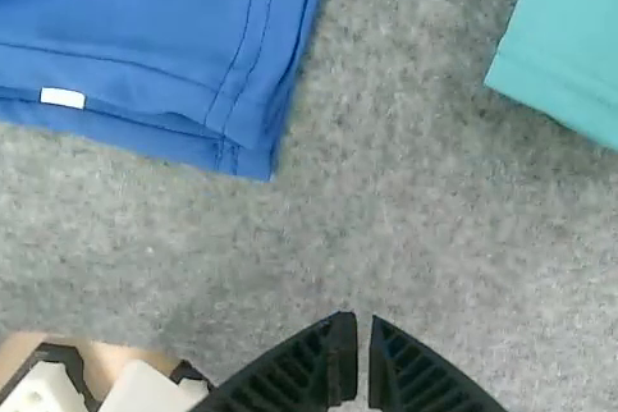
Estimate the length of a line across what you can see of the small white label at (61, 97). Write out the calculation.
True size ≈ 1.6 cm
Endpoints: (40, 94), (86, 102)
Apparent size = √((86 - 40)² + (102 - 94)²) = 47 px
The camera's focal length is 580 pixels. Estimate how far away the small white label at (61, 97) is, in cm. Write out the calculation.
Depth = focal length × true size / apparent size = 580 × 1.6 / 47 = 19.7 cm
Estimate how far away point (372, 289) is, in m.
0.24
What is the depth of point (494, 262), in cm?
24.7
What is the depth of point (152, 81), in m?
0.20
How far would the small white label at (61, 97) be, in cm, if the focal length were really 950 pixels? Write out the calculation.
Depth = focal length × true size / apparent size = 950 × 1.6 / 47 = 32.3 cm
